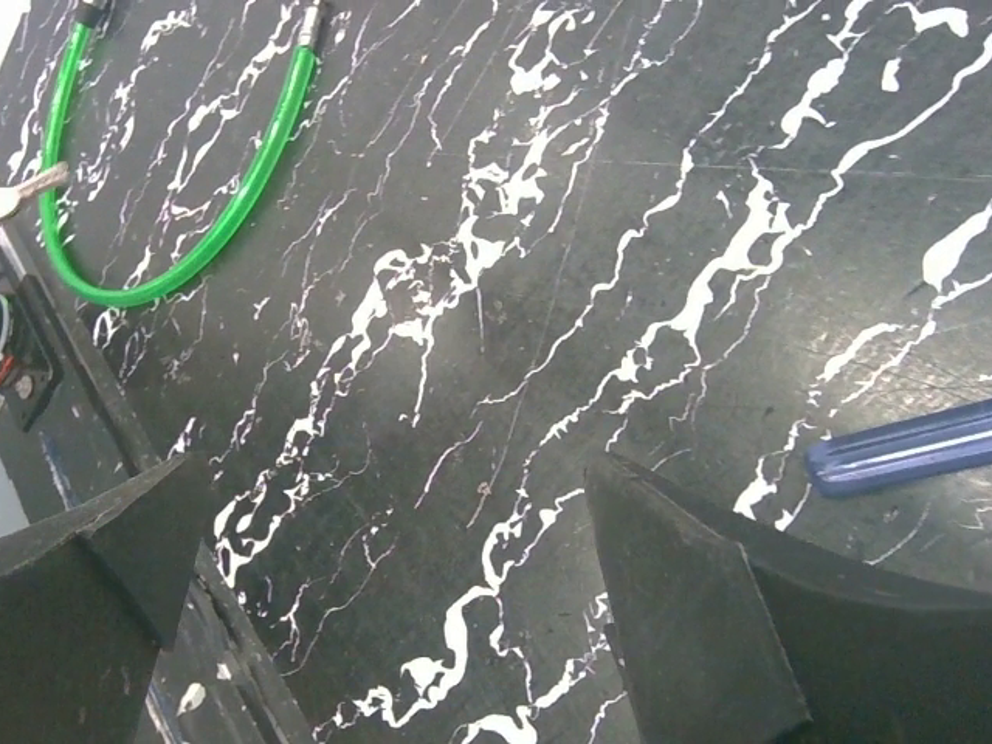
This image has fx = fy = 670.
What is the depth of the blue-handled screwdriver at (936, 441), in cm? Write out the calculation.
Actual span ≈ 1.9 cm
Opposite edges: (931, 413), (943, 472)
Span in pixels = √((943 - 931)² + (472 - 413)²) = 60 px
Depth = focal length × actual span / span in pixels = 670 × 1.9 / 60 = 21.2 cm
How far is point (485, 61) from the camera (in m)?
0.326
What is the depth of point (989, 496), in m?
0.201
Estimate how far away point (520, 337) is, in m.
0.299
